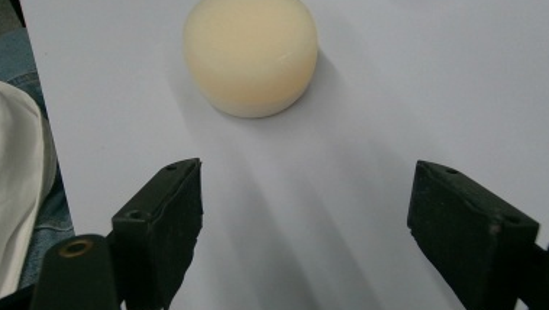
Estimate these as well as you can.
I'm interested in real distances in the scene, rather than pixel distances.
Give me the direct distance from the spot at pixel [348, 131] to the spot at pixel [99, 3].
7.2 inches
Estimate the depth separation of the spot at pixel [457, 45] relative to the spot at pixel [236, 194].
1.4 inches
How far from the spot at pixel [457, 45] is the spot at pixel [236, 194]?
5.9 inches
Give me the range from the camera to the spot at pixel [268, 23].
5.6 inches
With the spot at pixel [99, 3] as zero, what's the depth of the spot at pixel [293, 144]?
-2.0 inches
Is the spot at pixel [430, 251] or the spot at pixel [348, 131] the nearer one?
The spot at pixel [430, 251]
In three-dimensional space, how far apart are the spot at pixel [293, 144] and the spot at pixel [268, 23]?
2.2 inches
